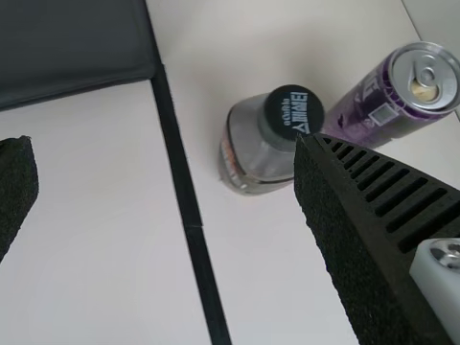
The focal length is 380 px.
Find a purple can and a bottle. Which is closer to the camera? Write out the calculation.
Purple can: pixel (416, 86), depth ≈ 25.8 cm
Bottle: pixel (264, 123), depth ≈ 23.3 cm
Depths: 23.3 < 25.8
Answer: bottle
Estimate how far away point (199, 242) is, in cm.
36.3
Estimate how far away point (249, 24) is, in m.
0.445
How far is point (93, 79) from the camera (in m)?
0.403
